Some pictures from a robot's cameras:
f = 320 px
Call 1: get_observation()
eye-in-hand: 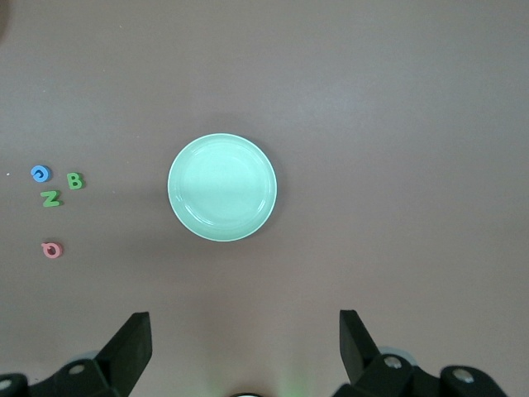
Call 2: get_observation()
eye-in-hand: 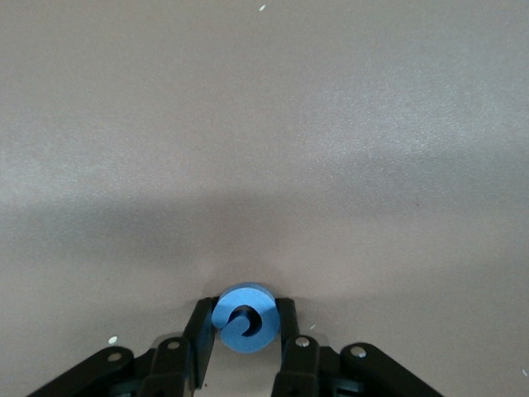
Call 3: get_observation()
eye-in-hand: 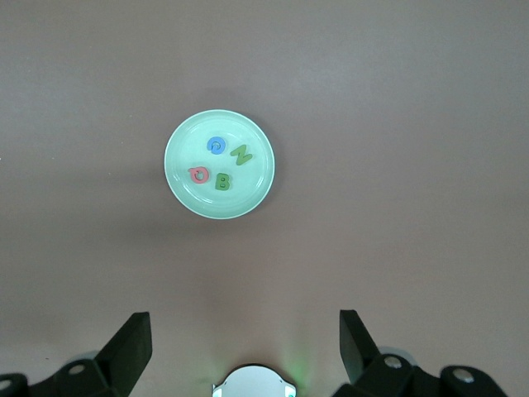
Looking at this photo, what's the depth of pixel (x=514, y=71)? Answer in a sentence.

The range from the camera to pixel (x=514, y=71) is 55.7 cm.

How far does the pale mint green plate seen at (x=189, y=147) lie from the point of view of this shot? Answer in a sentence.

From the look of it, the pale mint green plate seen at (x=189, y=147) is 58.7 cm from the camera.

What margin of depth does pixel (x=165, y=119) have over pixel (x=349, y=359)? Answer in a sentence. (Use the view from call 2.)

The additional distance from the camera to pixel (x=165, y=119), beyond pixel (x=349, y=359), is 4.7 cm.

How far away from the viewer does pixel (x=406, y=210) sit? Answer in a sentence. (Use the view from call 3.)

Pixel (x=406, y=210) is at a depth of 62.2 cm.

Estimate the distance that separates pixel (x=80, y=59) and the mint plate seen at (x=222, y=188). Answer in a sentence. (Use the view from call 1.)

Measured point to point, pixel (x=80, y=59) and the mint plate seen at (x=222, y=188) are 34.2 cm apart.

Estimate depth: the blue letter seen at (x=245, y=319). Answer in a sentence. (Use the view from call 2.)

Looking through the camera, the blue letter seen at (x=245, y=319) is about 14.6 cm away.

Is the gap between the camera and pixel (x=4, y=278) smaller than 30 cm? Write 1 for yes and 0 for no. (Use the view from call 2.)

1

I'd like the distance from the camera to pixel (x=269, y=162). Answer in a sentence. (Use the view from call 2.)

The distance from the camera to pixel (x=269, y=162) comes out to 15.2 cm.

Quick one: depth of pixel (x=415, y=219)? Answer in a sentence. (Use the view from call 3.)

Seen from the camera, pixel (x=415, y=219) lies at a depth of 62.6 cm.

